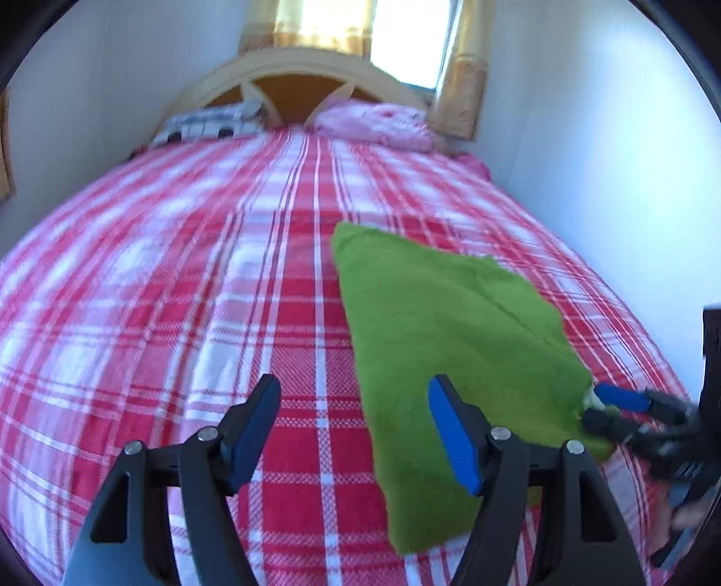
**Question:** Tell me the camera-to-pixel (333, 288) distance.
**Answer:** roughly 0.276m

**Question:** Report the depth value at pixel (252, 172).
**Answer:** roughly 0.564m

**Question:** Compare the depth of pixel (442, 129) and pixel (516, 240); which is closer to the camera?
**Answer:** pixel (516, 240)

